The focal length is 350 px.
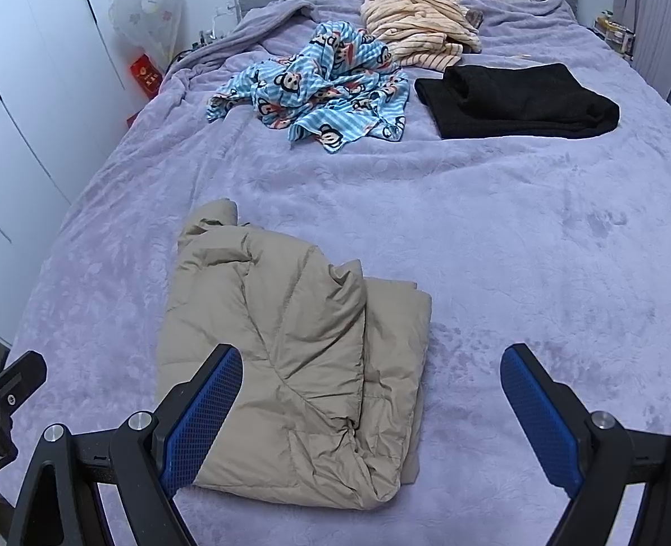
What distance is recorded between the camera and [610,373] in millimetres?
334

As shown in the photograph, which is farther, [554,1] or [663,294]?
[554,1]

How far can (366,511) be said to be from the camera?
310mm

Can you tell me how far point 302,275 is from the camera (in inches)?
13.42

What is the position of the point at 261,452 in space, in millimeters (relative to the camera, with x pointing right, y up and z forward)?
(-70, -163, 281)

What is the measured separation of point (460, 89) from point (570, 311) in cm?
51.8

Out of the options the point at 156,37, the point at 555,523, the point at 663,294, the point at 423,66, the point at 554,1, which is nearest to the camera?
the point at 555,523

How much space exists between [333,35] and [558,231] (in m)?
0.642

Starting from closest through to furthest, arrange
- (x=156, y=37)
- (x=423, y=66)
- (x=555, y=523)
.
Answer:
(x=555, y=523) < (x=423, y=66) < (x=156, y=37)

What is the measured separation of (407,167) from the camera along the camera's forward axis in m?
0.580

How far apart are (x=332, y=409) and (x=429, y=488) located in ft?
0.496

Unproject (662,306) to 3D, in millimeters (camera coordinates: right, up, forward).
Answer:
(490, -61, 347)

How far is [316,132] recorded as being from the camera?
2.116 ft

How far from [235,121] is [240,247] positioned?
50.5 centimetres

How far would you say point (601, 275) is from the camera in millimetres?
406

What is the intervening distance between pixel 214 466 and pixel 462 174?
566mm

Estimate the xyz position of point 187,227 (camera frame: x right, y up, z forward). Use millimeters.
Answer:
(-208, 61, 453)

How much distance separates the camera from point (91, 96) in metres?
1.354

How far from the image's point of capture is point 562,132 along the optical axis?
59.0 cm

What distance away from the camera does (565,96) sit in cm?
61.1

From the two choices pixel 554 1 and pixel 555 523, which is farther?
pixel 554 1

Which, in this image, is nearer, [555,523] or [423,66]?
[555,523]

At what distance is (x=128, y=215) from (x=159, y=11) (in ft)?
4.938
